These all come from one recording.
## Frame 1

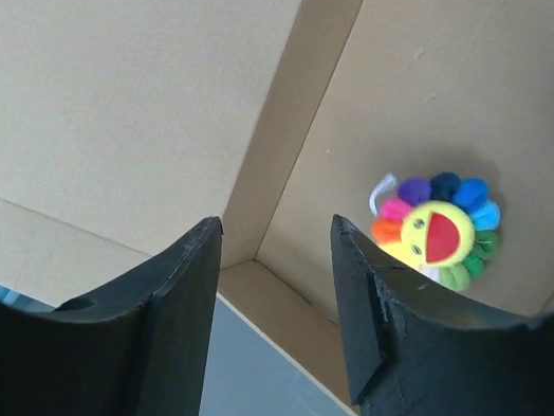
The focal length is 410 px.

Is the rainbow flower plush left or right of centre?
right

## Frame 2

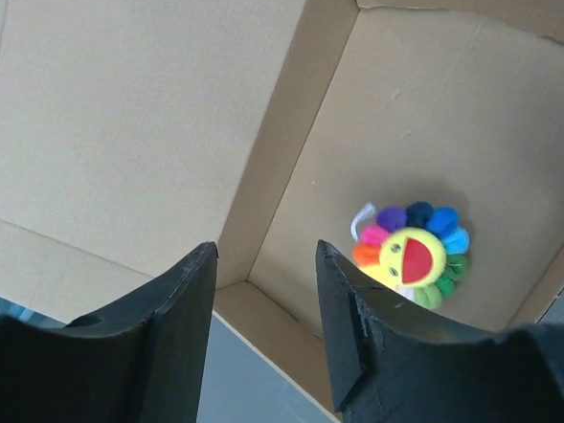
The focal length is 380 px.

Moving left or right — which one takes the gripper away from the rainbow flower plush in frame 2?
left

